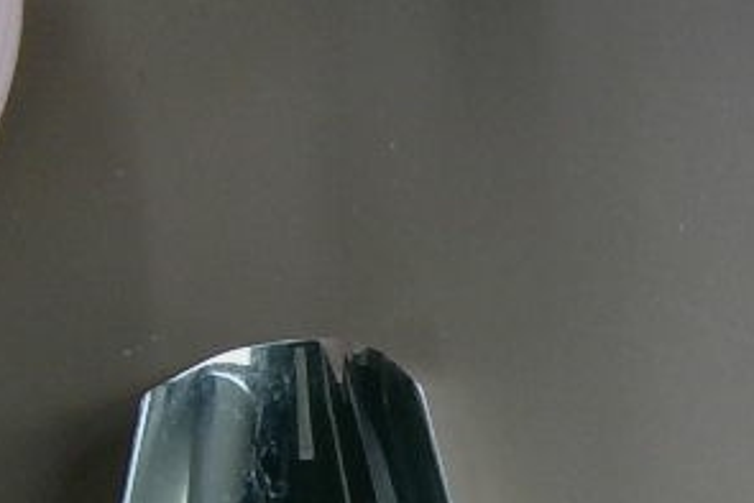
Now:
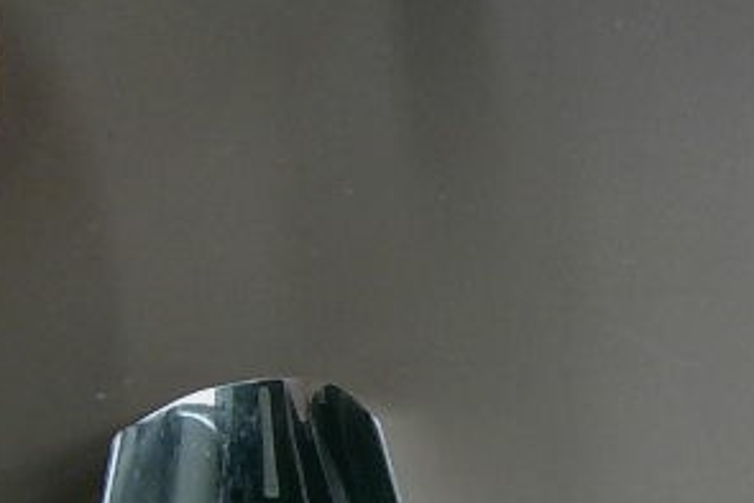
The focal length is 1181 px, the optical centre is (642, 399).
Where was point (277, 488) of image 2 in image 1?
[311, 451]
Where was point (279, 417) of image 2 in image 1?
[315, 379]
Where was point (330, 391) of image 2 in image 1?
[371, 354]
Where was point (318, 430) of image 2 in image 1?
[356, 393]
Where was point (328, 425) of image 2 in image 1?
[367, 388]
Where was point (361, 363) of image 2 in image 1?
[400, 325]
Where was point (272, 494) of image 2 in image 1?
[306, 456]
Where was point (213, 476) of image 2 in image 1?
[245, 439]
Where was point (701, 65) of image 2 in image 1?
out of view
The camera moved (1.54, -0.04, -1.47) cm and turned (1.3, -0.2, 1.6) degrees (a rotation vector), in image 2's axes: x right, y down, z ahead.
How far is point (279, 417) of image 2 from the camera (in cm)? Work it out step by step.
Same point in image 1: (315, 379)
Lens distortion: small
Corrected for the turn = (315, 379) rotated by (-1.3, 0.2, -1.6) degrees = (319, 415)
Disparity in x = 319 - 279 = 40 px
Pixels from centre = 319 - 642 = -323 px
Depth = (focal length * move right - pixels from centre * move ahead) / disparity = (1181 * 1.54 - (-323) * (-1.47)) / 40 = (1818.74 - 474.81) / 40 = 1343.93 / 40 = 33.6 cm
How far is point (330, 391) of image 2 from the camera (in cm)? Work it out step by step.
Same point in image 1: (371, 354)
Lens distortion: small
Corrected for the turn = (371, 354) rotated by (-1.3, 0.2, -1.6) degrees = (375, 388)
Disparity in x = 375 - 330 = 45 px
Pixels from centre = 375 - 642 = -267 px
Depth = (focal length * move right - pixels from centre * move ahead) / disparity = (1181 * 1.54 - (-267) * (-1.47)) / 45 = (1818.74 - 392.49) / 45 = 1426.25 / 45 = 31.7 cm
